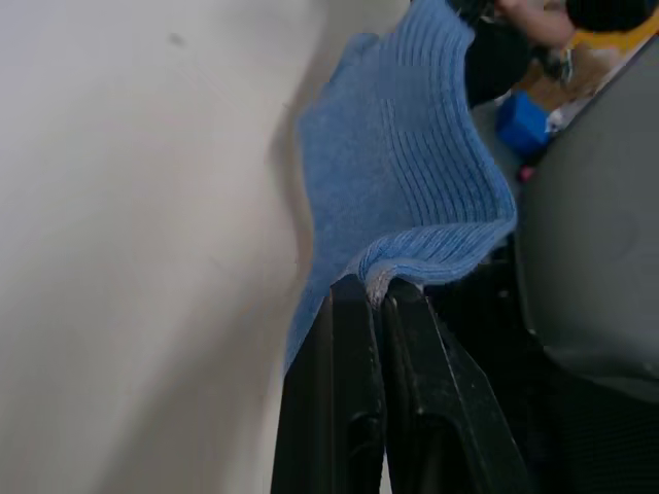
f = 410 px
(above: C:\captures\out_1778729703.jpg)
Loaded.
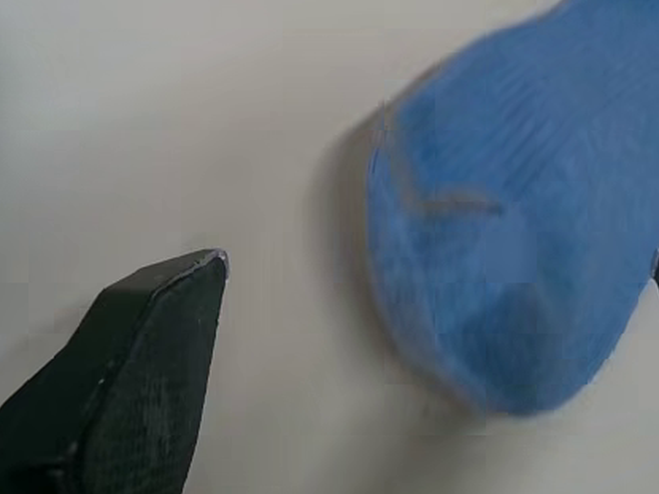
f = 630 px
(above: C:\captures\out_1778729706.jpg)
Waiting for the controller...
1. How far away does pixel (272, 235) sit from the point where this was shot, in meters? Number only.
0.130
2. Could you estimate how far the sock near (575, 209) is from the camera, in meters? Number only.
0.158
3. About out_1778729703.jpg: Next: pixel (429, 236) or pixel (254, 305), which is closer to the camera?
pixel (429, 236)
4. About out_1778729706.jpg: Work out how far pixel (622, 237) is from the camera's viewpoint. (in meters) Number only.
0.163
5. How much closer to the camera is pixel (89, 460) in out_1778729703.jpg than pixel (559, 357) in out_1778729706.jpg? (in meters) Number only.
0.027
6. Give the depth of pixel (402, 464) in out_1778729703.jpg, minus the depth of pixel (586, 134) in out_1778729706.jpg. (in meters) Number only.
-0.111
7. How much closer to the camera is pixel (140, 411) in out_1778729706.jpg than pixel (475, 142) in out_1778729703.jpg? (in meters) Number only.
0.045
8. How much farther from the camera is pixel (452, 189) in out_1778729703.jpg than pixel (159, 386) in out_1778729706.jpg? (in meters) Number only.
0.040
